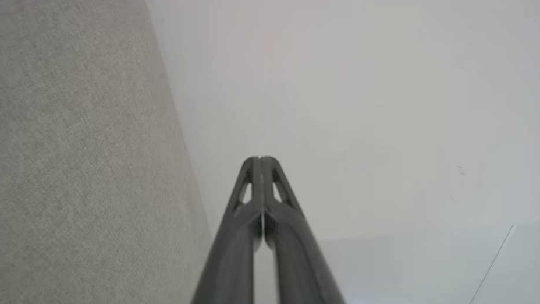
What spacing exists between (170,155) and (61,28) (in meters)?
0.22

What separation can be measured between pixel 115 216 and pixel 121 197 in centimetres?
1.8

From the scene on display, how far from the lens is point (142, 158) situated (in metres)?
0.31

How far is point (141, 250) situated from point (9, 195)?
0.16 metres

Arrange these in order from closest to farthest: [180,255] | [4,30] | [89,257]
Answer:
[4,30] < [89,257] < [180,255]

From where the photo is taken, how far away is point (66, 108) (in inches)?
7.92

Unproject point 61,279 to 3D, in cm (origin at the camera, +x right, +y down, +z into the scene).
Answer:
(-14.1, 8.6, 19.7)

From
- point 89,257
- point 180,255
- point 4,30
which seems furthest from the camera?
point 180,255

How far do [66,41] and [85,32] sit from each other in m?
0.03

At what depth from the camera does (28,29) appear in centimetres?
17.1

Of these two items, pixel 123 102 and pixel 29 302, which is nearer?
pixel 29 302

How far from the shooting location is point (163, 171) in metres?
0.36

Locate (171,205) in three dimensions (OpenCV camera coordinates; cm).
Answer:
(-12.8, 6.9, 38.2)

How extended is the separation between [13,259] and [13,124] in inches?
3.04

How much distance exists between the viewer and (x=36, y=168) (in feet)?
0.58

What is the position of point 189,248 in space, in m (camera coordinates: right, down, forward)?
(-0.119, 0.142, 0.439)

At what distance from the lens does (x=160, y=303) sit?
0.33 m

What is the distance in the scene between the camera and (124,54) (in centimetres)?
28.3

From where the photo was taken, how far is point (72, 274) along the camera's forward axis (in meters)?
0.21

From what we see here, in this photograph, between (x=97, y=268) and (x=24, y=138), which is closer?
(x=24, y=138)

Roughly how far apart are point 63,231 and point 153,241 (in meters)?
0.13

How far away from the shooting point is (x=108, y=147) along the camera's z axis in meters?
0.25
